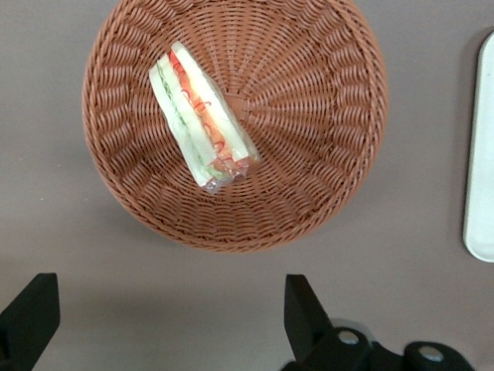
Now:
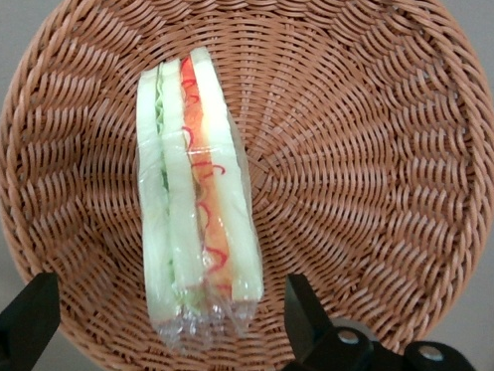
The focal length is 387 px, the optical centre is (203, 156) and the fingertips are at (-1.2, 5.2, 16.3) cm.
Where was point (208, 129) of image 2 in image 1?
[195, 85]
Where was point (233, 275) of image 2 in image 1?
[230, 149]
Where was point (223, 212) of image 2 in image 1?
[215, 122]
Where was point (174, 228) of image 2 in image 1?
[194, 140]
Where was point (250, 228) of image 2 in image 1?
[233, 126]
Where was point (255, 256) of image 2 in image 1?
[239, 137]
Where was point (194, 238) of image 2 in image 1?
[206, 141]
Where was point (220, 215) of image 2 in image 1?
[214, 124]
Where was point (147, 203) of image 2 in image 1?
[177, 135]
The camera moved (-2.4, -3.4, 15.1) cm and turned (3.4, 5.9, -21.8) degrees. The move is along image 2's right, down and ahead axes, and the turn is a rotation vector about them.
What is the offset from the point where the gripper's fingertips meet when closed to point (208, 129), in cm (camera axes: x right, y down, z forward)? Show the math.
Same point in image 1: (195, 85)
Lens distortion: small
Corrected for the turn = (195, 85) rotated by (-3.4, -5.9, 21.8) degrees = (179, 102)
Shift in x = 179 - 208 = -29 px
Pixels from centre = 179 - 203 = -24 px
Depth = (focal length × move right - pixels from centre × move ahead) / shift = (387 × (-2.4) - (-24) × 15.1) / (-29) = (-928.8 - (-362.4)) / (-29) = -566.4 / (-29) = 19.5 cm
Right of the camera = (x - centre x) × depth / focal length = (208 - 203) × 19.5 / 387 = 0.3 cm
Down from the camera = (y - centre y) × depth / focal length = (129 - 156) × 19.5 / 387 = -1.4 cm
Offset = (right, down, depth) - fingertips = (0.3, -1.4, 19.5) - (-1.2, 5.2, 16.3) = (1.5, -6.6, 3.2) cm
Would closing now pinch that exact spot? no
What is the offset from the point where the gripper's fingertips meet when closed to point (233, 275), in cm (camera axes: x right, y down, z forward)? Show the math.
Same point in image 1: (230, 149)
Lens distortion: small
Corrected for the turn = (230, 149) rotated by (-3.4, -5.9, 21.8) degrees = (187, 174)
Shift in y = 174 - 275 = -101 px
Pixels from centre = 174 - 156 = 18 px
Depth = (focal length × move down - pixels from centre × move ahead) / shift = (387 × (-3.4) - 18 × 15.1) / (-101) = (-1315.8 - 271.8) / (-101) = -1587.6 / (-101) = 15.7 cm
Right of the camera = (x - centre x) × depth / focal length = (233 - 203) × 15.7 / 387 = 1.2 cm
Down from the camera = (y - centre y) × depth / focal length = (275 - 156) × 15.7 / 387 = 4.8 cm
Offset = (right, down, depth) - fingertips = (1.2, 4.8, 15.7) - (-1.2, 5.2, 16.3) = (2.4, -0.4, -0.6) cm
Would closing now pinch that exact spot? maybe
